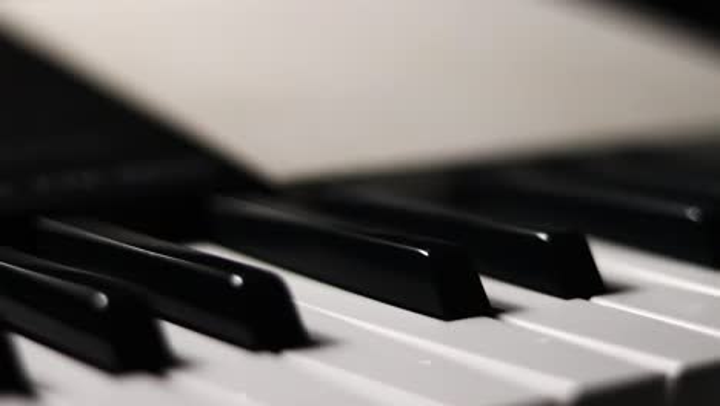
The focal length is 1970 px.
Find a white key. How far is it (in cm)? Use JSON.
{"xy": [516, 296], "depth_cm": 35.2}
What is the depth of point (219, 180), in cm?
40.9
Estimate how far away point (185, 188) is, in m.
0.40
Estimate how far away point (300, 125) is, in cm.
43.5
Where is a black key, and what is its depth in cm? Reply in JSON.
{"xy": [480, 242], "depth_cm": 37.0}
